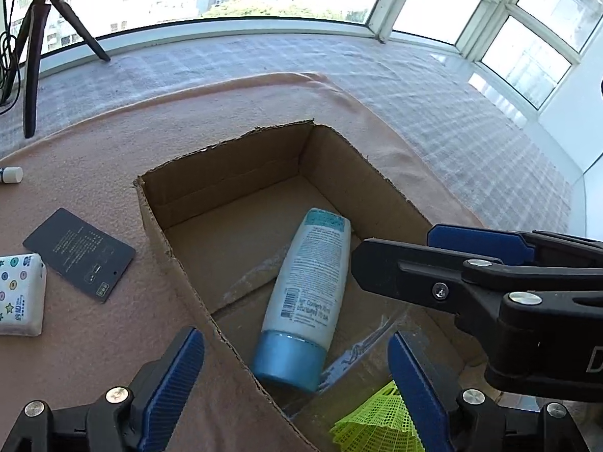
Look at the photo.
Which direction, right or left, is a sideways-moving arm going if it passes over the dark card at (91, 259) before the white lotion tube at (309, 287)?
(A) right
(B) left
A
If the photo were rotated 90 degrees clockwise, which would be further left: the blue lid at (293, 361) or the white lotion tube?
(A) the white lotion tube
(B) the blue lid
B
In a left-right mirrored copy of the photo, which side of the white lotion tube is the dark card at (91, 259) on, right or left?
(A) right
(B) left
A
